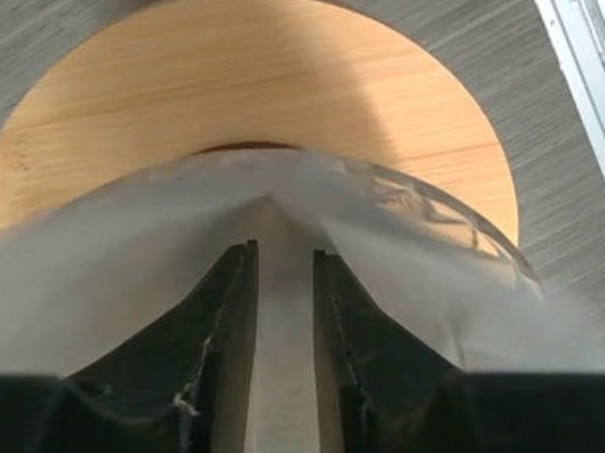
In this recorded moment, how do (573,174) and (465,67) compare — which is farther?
(573,174)

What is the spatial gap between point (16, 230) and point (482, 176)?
9.9cm

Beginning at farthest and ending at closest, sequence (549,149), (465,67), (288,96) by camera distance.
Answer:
(549,149) > (465,67) > (288,96)

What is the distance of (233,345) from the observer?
105mm

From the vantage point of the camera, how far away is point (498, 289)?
14.1 centimetres

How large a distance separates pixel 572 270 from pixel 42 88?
27.6 cm

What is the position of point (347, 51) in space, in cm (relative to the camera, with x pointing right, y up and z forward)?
(0.9, 3.4, 13.4)

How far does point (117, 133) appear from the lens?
13.6cm

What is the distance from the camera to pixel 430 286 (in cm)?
14.0

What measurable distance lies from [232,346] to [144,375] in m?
0.023

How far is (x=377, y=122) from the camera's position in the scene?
0.141 meters

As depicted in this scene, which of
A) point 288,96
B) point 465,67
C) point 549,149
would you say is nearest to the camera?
point 288,96

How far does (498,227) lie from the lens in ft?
0.503

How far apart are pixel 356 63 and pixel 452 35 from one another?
15.8 cm

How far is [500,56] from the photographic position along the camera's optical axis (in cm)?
28.4

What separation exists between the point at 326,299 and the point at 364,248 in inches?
1.20

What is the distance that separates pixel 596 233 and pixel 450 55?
11.7 cm

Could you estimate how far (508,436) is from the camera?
0.110 ft

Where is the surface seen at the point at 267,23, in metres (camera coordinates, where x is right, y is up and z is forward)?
(-0.007, 0.039, 0.130)

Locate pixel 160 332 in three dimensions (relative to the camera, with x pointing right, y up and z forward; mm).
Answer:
(-20, -15, 97)

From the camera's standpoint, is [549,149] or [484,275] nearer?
[484,275]

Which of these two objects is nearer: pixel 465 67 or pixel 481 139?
pixel 481 139

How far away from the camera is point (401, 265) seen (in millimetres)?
142
